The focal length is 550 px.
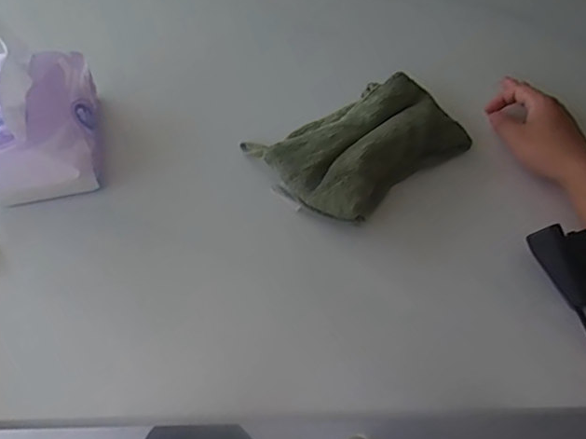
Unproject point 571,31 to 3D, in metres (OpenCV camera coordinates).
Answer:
(0.353, -0.239, 0.678)

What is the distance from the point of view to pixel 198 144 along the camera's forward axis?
0.58 meters

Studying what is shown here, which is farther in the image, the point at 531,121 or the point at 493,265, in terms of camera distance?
the point at 531,121

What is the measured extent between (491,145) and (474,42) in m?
0.41

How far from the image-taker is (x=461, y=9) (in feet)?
2.87

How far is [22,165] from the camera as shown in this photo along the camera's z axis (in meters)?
0.47

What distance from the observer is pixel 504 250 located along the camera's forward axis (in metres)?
0.49

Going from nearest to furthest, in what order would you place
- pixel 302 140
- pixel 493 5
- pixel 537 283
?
pixel 537 283 → pixel 302 140 → pixel 493 5

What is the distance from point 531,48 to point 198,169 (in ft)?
1.78

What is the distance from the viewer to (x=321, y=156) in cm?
50.8

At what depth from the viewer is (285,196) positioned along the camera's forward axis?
522mm

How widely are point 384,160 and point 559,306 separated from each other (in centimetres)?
19.6

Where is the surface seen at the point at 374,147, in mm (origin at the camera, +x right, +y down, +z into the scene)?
(75, -66, 502)

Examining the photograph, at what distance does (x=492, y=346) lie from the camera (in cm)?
46.4

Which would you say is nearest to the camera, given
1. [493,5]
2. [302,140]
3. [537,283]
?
[537,283]

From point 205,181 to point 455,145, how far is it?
0.850 ft

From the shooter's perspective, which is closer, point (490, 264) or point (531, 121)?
point (490, 264)

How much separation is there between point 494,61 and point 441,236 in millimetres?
482

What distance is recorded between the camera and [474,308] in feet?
1.55

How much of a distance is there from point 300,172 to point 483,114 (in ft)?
0.76

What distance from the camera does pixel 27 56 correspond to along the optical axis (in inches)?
20.16

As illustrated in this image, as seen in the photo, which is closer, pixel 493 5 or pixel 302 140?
pixel 302 140

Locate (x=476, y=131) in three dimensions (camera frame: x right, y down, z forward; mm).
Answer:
(194, -93, 573)
